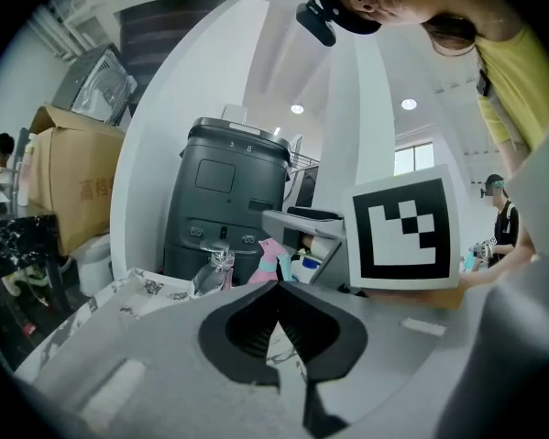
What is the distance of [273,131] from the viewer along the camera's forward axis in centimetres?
552.7

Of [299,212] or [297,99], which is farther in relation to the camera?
[297,99]

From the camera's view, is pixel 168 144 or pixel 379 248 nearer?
pixel 379 248

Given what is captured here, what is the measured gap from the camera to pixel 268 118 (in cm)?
513.0

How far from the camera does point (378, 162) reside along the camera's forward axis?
375mm

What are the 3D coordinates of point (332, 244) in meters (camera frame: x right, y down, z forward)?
(0.049, 0.021, 0.111)

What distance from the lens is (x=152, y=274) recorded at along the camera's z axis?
24.4 cm

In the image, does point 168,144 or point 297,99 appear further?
point 297,99

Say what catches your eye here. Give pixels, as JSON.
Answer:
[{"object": "bottle", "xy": [269, 257]}]

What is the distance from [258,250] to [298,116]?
21.711ft

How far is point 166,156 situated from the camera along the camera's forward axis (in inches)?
22.81

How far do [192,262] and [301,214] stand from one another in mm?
581

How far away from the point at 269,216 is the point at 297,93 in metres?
6.626

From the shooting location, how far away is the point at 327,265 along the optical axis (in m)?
0.100

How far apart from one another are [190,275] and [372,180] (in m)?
0.821

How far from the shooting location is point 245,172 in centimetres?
57.2

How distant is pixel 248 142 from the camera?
551 mm

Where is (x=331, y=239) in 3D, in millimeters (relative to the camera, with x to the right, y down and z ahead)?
(48, 17, 111)
